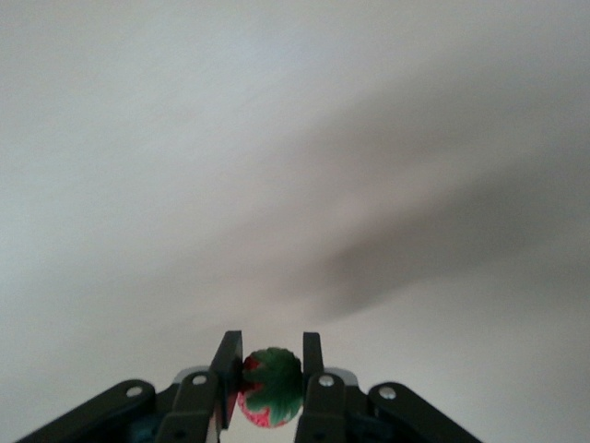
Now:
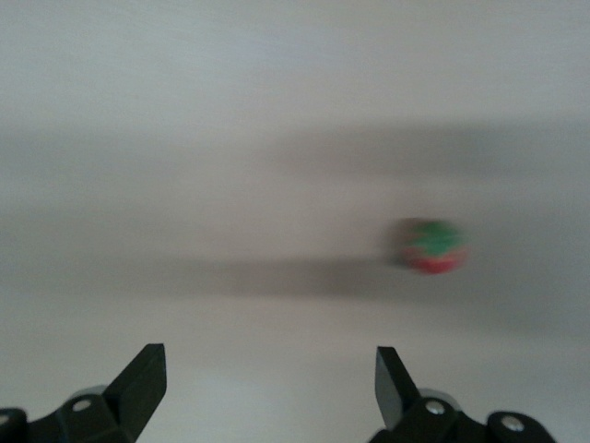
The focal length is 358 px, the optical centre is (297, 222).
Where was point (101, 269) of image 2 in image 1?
[332, 181]
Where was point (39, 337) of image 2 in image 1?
[277, 307]
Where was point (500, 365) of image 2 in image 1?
out of view
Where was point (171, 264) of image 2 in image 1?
[417, 131]
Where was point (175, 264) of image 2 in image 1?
[423, 128]
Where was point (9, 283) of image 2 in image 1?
[229, 250]
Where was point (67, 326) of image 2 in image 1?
[307, 278]
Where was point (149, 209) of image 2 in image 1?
[374, 66]
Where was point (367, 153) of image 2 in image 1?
out of view
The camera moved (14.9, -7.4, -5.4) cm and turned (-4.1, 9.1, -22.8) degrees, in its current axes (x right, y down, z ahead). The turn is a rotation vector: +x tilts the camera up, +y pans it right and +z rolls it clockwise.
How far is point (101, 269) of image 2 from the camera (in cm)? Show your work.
Same point in image 1: (332, 181)
Lens distortion: small
Without the rotation = (332, 181) rotated by (4.1, -9.1, 22.8) degrees = (295, 161)
Parallax in x = 295 - 101 = 194 px
Pixels from centre = 295 - 297 = -2 px
Depth = (focal length * move right - pixels from centre * move ahead) / parallax = (358 * 14.9 - (-2) * (-5.4)) / 194 = (5334.2 - 10.8) / 194 = 5323.4 / 194 = 27.4 cm
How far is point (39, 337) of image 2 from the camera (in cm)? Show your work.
Same point in image 1: (277, 307)
Lens distortion: small
Without the rotation = (277, 307) rotated by (4.1, -9.1, 22.8) degrees = (194, 257)
Parallax in x = 194 - 39 = 155 px
Pixels from centre = 194 - 297 = -103 px
Depth = (focal length * move right - pixels from centre * move ahead) / parallax = (358 * 14.9 - (-103) * (-5.4)) / 155 = (5334.2 - 556.2) / 155 = 4778 / 155 = 30.8 cm
